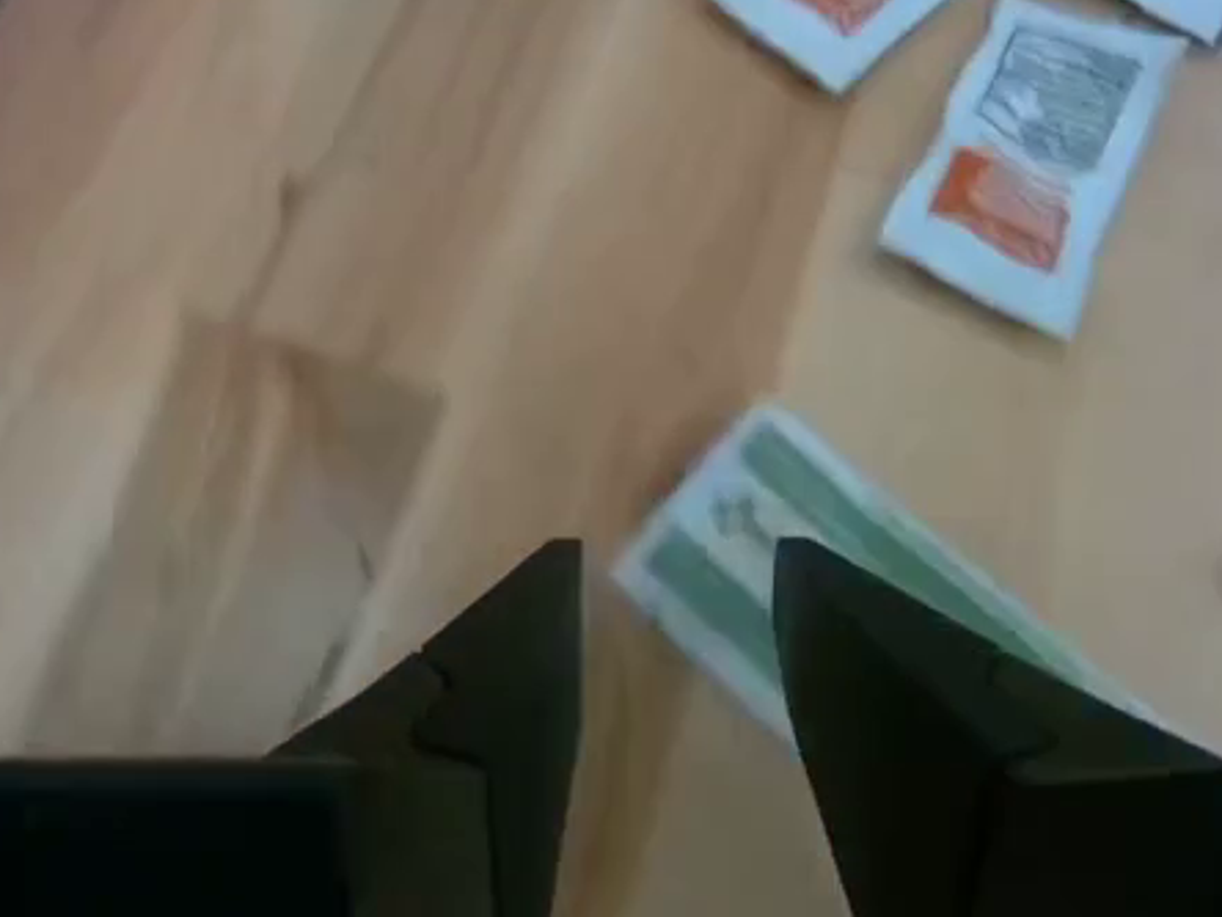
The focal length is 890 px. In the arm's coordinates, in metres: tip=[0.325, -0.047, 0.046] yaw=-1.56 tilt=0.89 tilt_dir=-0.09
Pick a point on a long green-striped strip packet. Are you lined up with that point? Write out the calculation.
Long green-striped strip packet: pixel (840, 508)
Spot straight below the gripper: (671, 610)
Offset right in the image ≈ 0.024 m
Offset up in the image ≈ 0.015 m
Image right, in the arm's axes = (cos(yaw), sin(yaw)) = (cos(-1.56), sin(-1.56)) = (0.011, -1.000)
Image up, in the arm's axes = (-sin(yaw), cos(yaw)) = (1.000, 0.011)
Move = offset right × image right + offset up × image up = 0.024 × (0.011, -1.000) + 0.015 × (1.000, 0.011) = (0.015, -0.024) m
Target = tip + move = (0.325, -0.047) + (0.015, -0.024) = (0.340, -0.071) m
Length of the move = √(0.015² + (-0.024)²) = 0.028 m
Lined up (within 0.02 m)? 0.028 ≥ 0.02, so no
